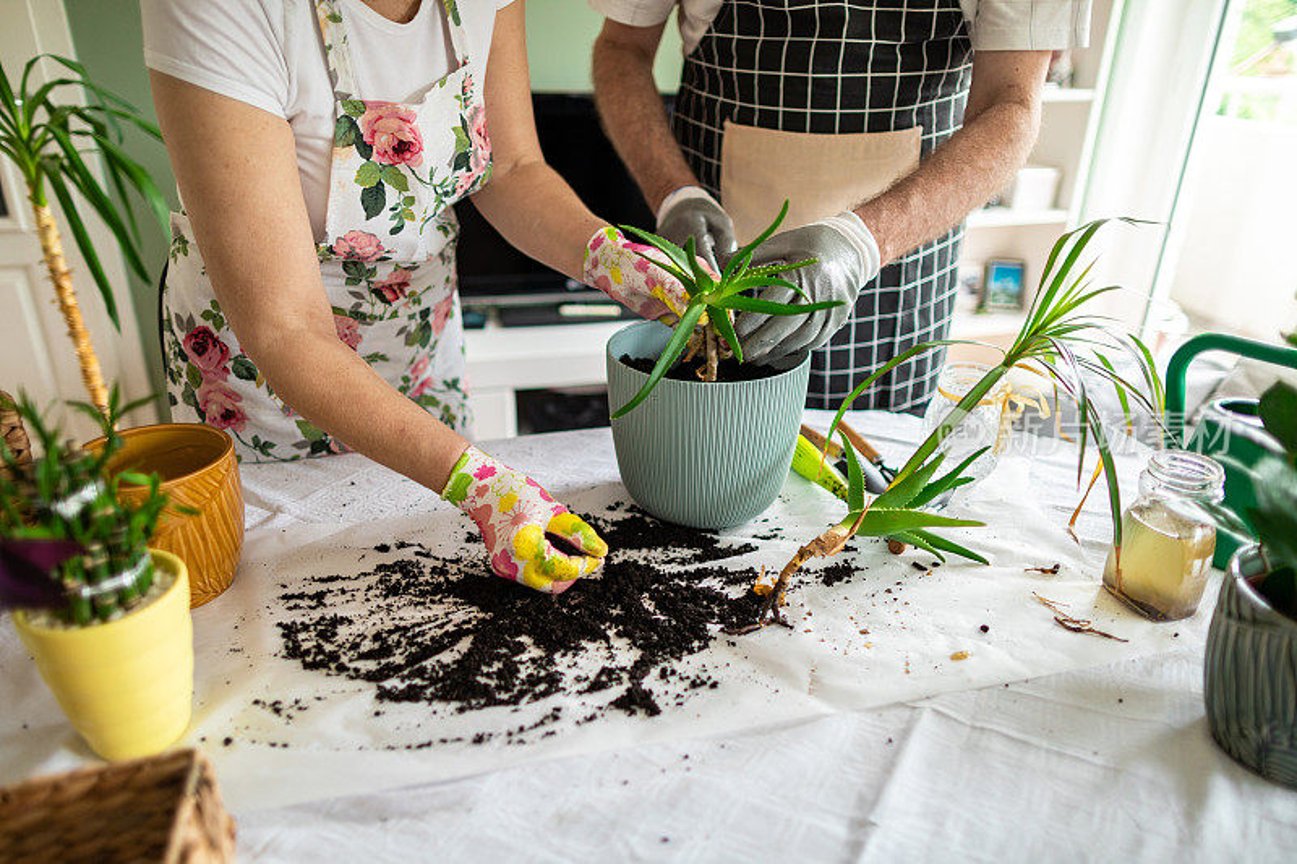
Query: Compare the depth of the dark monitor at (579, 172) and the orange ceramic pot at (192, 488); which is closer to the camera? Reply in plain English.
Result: Measured from the camera, the closer of the dark monitor at (579, 172) and the orange ceramic pot at (192, 488) is the orange ceramic pot.
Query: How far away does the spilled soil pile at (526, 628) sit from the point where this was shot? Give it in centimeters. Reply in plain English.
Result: From the lens, the spilled soil pile at (526, 628) is about 94.9 cm away.
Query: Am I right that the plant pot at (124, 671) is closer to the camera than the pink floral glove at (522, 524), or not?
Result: Yes.
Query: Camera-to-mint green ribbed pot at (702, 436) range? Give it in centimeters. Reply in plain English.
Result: Seen from the camera, the mint green ribbed pot at (702, 436) lies at a depth of 103.7 cm.
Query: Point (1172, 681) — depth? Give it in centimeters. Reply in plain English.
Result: The estimated depth of point (1172, 681) from the camera is 89.8 cm.
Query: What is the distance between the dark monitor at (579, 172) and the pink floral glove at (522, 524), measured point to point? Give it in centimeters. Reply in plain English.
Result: The distance from the dark monitor at (579, 172) to the pink floral glove at (522, 524) is 185.7 cm.
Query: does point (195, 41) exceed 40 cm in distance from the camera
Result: Yes.
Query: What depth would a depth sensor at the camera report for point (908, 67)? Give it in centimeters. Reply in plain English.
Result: Point (908, 67) lies at roughly 139.4 cm from the camera.
